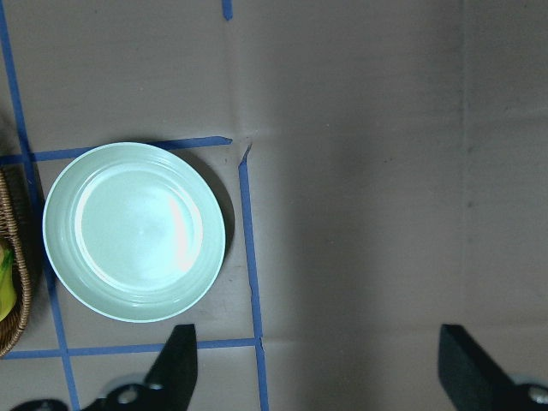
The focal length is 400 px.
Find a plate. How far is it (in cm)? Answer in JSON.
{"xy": [134, 226], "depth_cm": 44.3}
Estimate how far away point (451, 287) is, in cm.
45.0
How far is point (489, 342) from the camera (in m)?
0.460
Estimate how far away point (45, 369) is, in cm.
48.0
